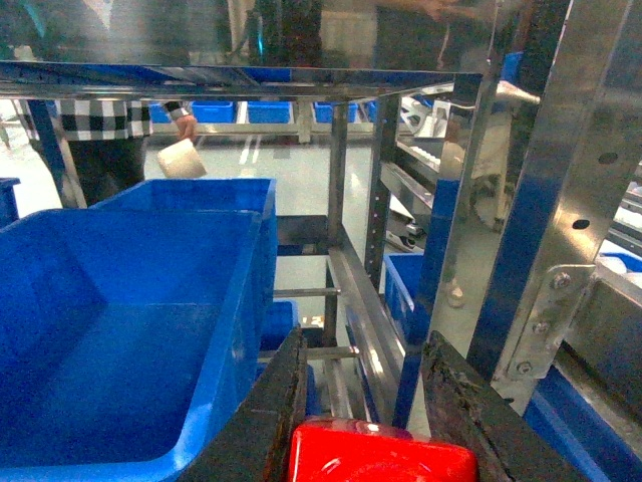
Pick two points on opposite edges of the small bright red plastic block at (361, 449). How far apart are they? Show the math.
Actual size: about 3.3 cm
Edge pixels: (290, 449), (469, 449)
Size in pixels = 469 - 290 = 179 px
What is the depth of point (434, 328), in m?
0.300
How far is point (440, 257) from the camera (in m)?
0.271
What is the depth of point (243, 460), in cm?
6.1
